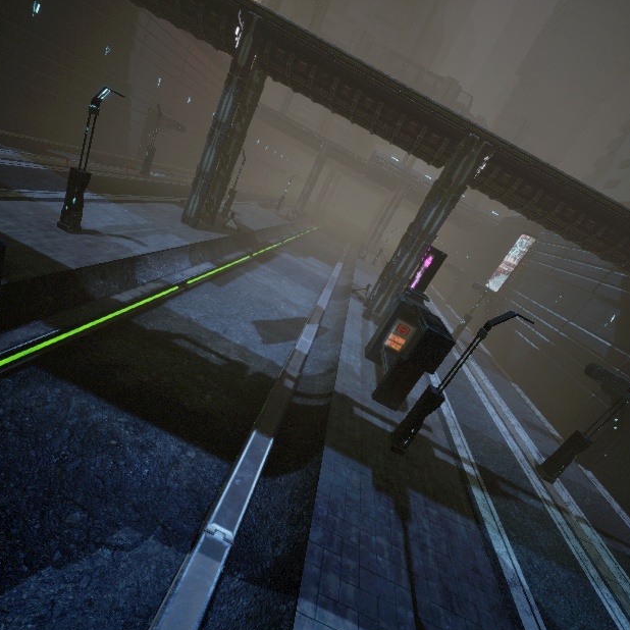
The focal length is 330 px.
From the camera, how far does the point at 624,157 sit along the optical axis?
48.4 meters

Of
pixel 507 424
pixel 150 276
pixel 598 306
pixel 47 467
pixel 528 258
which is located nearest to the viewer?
pixel 47 467

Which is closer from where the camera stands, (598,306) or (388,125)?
(388,125)

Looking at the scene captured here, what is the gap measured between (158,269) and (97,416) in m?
9.10

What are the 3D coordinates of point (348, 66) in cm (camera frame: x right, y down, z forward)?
(173, -1292, 1701)

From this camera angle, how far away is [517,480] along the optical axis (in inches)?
497

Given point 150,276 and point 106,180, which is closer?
point 150,276

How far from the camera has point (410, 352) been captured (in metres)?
11.5

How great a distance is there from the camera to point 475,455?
506 inches

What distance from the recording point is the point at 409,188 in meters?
53.3

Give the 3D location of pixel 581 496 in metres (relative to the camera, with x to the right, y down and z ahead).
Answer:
(11.52, 7.87, 13.92)

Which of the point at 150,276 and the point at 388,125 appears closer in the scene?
the point at 150,276

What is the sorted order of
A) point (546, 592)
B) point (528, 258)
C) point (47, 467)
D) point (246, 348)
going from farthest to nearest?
point (528, 258) → point (246, 348) → point (546, 592) → point (47, 467)

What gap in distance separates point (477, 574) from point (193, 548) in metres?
6.81

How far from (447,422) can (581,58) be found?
84.8 m

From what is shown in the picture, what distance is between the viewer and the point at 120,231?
15.8 meters

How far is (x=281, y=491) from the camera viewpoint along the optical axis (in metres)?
8.37

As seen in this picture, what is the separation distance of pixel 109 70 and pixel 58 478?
31427 millimetres

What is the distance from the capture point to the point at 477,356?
27.3m

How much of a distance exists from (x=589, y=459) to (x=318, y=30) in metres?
63.7

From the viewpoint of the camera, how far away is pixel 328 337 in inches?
716

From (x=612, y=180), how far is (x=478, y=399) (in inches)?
2103

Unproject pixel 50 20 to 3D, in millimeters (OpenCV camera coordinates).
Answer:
(-16412, -18247, 20528)
